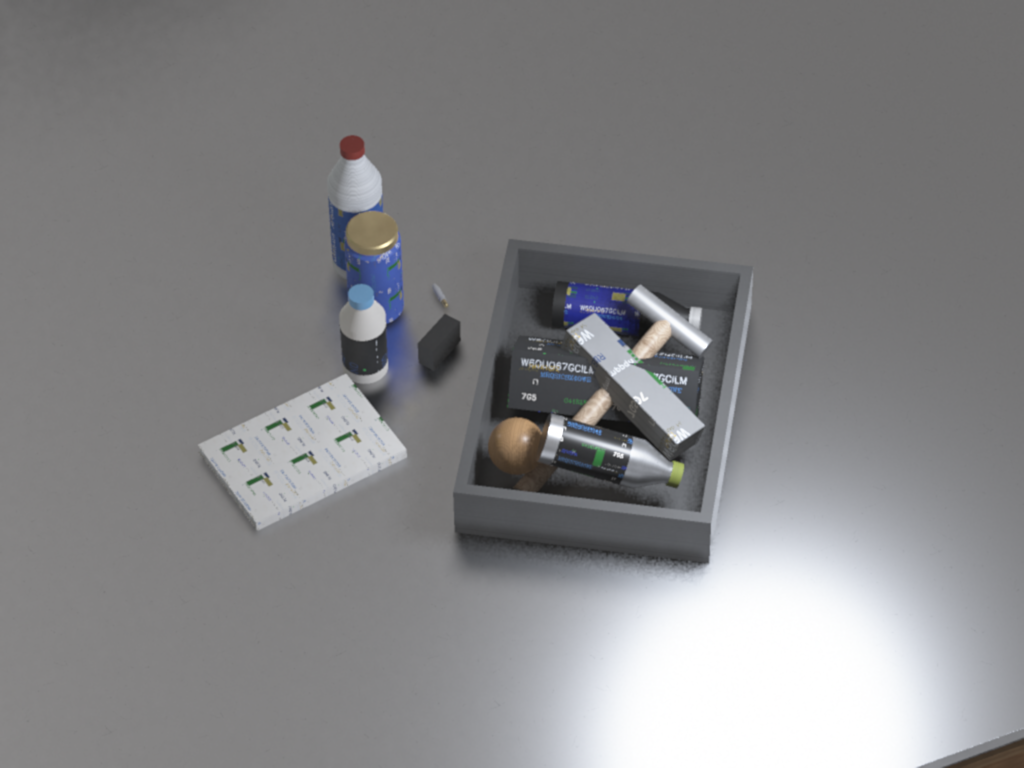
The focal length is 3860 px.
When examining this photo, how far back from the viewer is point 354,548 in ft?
14.75

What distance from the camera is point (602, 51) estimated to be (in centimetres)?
502.0

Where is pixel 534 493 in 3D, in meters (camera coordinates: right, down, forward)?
(0.026, 0.126, 4.451)

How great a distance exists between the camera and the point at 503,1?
5082mm

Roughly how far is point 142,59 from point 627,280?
2.476 feet

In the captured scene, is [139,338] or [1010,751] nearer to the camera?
[1010,751]

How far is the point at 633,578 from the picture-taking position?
4.46 metres

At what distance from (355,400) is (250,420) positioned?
128 millimetres

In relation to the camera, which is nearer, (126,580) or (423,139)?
(126,580)

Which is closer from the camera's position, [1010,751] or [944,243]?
[1010,751]

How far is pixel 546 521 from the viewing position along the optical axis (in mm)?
4467

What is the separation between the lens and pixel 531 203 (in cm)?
484.7

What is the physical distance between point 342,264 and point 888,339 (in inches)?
26.58

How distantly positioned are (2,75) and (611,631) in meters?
1.19

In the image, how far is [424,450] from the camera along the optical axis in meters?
4.59

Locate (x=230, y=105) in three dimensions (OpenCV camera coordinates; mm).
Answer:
(-362, -358, 4964)

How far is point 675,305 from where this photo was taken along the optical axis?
15.319 ft

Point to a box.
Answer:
(634, 388)
